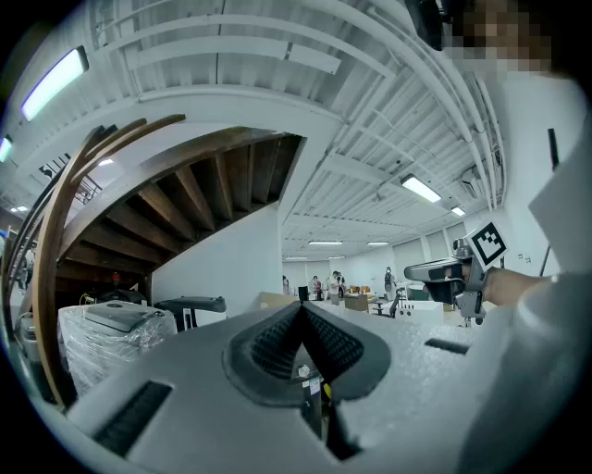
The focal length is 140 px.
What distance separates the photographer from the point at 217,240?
1.691 m

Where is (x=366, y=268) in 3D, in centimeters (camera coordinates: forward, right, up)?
(535.9, 288.1, -144.6)

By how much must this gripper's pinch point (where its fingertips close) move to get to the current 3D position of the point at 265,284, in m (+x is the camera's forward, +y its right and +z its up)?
(1.708, -0.455, -0.639)

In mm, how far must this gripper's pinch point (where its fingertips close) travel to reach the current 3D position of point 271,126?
1156

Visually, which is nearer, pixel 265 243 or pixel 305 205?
pixel 265 243

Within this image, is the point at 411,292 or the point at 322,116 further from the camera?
the point at 411,292

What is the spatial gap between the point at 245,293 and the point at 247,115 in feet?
6.153

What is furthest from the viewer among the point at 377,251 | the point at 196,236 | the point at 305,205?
the point at 377,251

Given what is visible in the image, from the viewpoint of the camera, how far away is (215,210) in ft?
4.809

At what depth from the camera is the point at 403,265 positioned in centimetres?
483.0

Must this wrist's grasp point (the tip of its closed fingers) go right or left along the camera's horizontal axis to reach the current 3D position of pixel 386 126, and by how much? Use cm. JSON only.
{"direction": "right", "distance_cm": 86.1}

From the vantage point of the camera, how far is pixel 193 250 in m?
1.544

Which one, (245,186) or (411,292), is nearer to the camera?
(245,186)

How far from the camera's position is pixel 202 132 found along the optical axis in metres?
0.718

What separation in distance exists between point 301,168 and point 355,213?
6.815 feet

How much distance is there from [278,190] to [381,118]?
152.6cm

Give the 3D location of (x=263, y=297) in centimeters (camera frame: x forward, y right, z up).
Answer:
(170.5, -45.2, -83.3)

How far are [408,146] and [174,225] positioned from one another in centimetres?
257.3

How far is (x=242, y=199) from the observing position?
5.210 ft

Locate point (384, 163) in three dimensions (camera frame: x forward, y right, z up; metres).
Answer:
(1.538, 1.139, 0.933)

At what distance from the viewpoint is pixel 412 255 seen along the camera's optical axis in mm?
4608

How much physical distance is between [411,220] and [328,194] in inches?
122.22

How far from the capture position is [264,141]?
101.8cm

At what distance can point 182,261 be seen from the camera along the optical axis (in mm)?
1461

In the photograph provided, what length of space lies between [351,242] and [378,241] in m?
1.157

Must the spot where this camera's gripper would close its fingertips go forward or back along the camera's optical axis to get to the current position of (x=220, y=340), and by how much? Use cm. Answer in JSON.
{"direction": "back", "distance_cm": 5.9}

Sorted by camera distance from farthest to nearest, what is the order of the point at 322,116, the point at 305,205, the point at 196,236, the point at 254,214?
the point at 305,205, the point at 254,214, the point at 196,236, the point at 322,116
